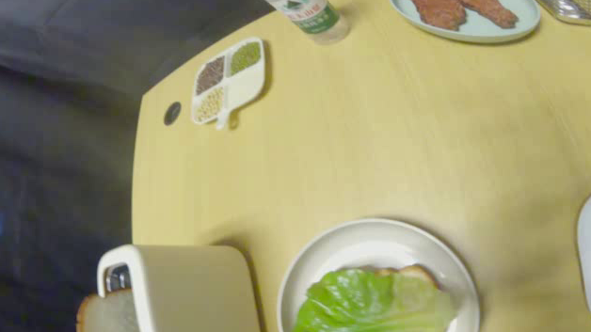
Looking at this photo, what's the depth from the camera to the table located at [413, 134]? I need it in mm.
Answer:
322 mm.
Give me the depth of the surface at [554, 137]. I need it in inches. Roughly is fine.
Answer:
9 in.
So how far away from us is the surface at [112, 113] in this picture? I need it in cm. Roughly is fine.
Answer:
75 cm.
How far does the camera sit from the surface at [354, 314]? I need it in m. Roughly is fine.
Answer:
0.26 m.
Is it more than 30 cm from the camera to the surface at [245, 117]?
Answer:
Yes.
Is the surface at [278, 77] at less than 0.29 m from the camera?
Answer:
No.
